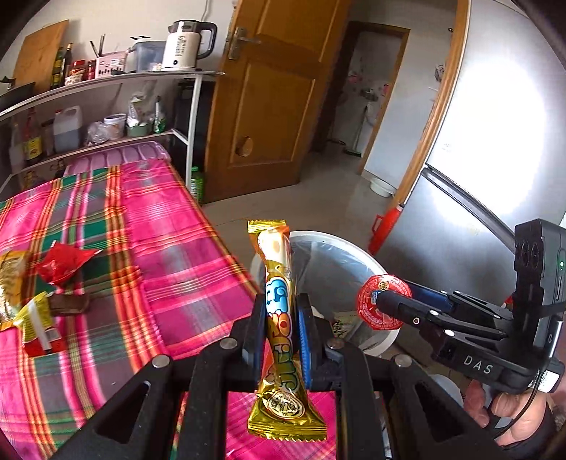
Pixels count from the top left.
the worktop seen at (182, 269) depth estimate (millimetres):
214
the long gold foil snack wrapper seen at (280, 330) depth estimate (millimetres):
97
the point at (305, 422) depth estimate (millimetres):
68
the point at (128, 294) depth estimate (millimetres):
169
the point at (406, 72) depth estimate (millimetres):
1634
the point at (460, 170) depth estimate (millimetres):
466
